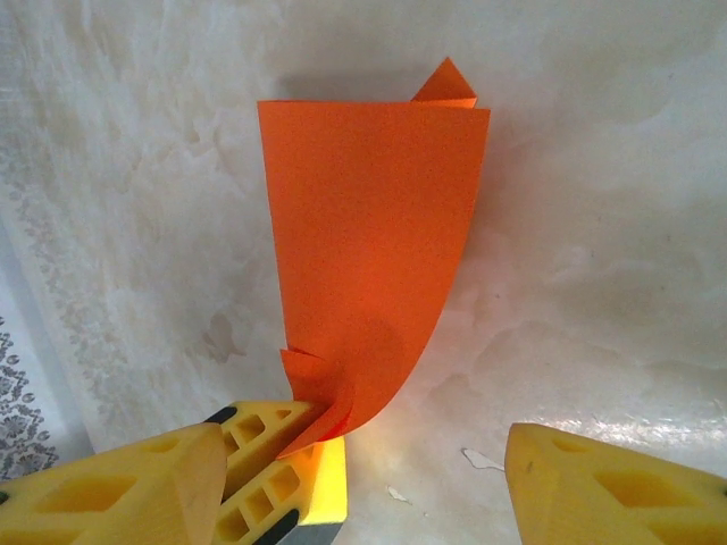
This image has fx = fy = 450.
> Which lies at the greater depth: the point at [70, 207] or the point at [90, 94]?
The point at [70, 207].
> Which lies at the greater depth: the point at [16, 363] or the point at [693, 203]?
The point at [16, 363].
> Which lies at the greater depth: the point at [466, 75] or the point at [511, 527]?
The point at [511, 527].
